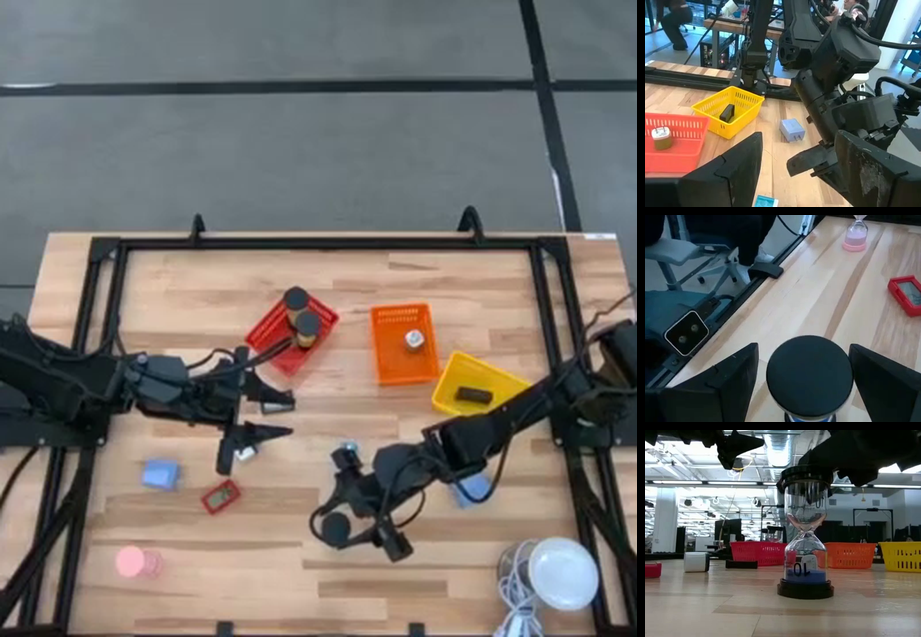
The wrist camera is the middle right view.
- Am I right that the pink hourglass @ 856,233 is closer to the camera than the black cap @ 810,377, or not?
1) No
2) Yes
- 1) No
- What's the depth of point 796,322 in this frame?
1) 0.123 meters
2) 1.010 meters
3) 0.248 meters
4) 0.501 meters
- 3) 0.248 meters
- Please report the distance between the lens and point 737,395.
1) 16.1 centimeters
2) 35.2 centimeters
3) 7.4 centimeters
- 3) 7.4 centimeters
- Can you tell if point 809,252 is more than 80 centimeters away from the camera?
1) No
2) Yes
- 1) No
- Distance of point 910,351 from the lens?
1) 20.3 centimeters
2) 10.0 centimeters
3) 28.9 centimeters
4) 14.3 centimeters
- 1) 20.3 centimeters
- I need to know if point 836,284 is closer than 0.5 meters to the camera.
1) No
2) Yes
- 2) Yes
